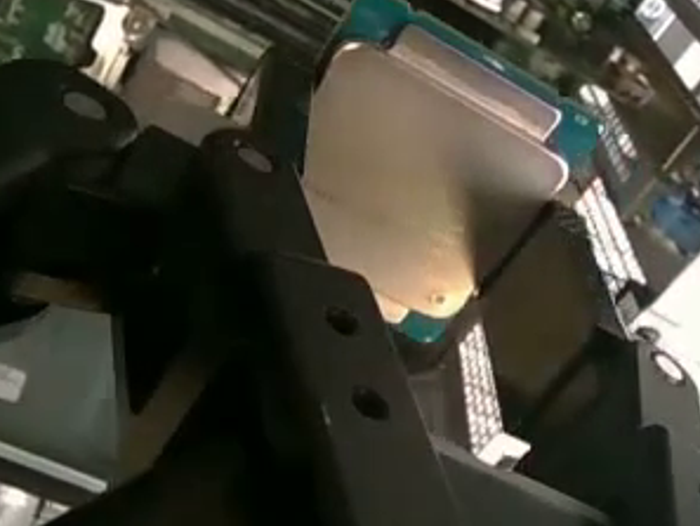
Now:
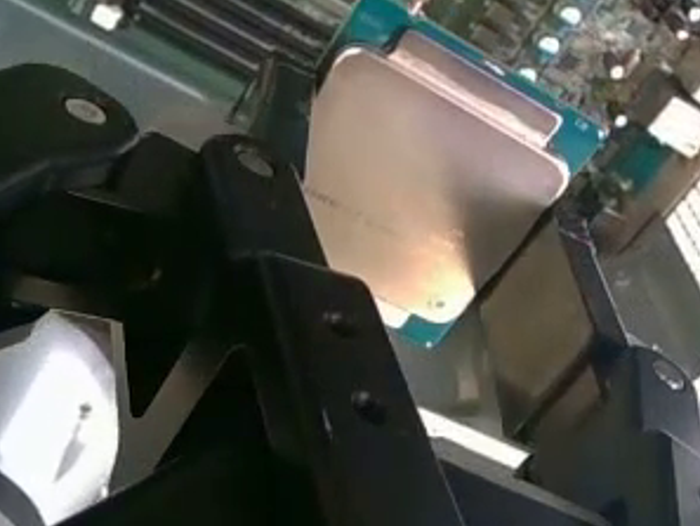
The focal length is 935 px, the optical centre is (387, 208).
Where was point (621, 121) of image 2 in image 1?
hidden
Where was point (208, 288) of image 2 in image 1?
on the gripper
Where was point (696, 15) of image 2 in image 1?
hidden
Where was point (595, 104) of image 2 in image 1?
hidden
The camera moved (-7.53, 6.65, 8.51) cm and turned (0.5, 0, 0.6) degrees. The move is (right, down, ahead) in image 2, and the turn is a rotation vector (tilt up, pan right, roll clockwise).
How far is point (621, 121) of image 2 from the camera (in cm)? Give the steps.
Match in image 1: hidden, so can't triangulate
Estimated depth ≈ 37.2 cm
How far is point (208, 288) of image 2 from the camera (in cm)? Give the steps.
Match in image 1: it moves with the camera, so can't triangulate
Estimated depth ≈ 9.5 cm
